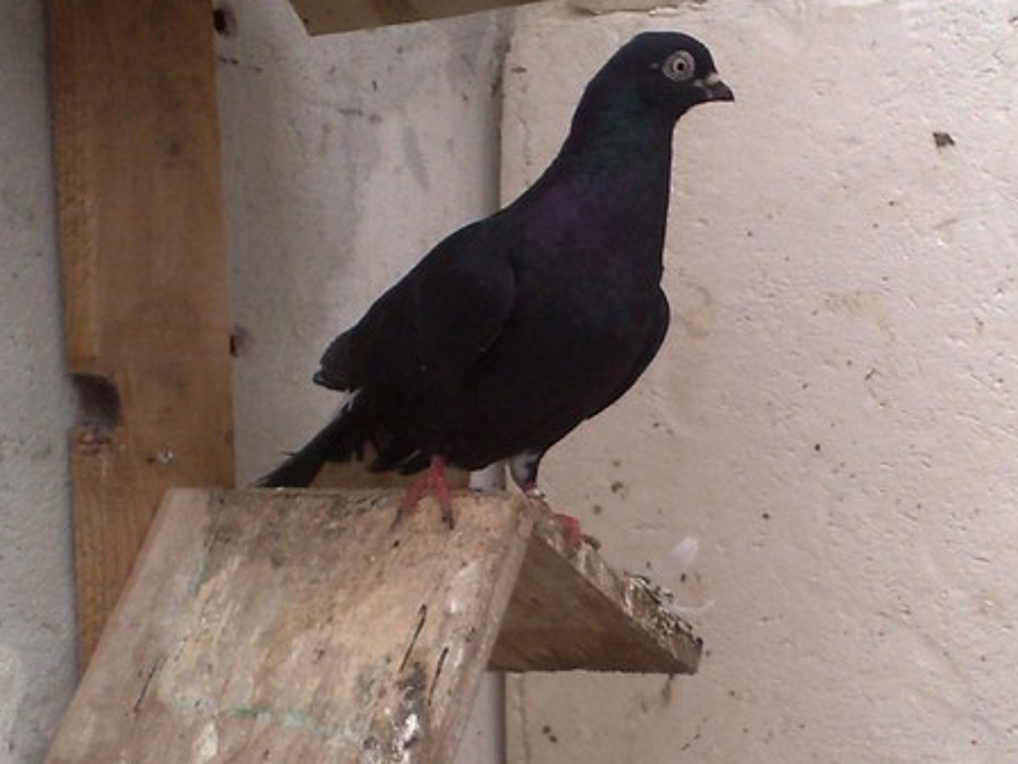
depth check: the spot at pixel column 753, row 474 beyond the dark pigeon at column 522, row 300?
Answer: Yes.
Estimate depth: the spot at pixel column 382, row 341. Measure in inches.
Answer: 40.8 inches.
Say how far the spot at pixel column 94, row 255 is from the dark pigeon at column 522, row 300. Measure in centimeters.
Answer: 19.0 centimeters.
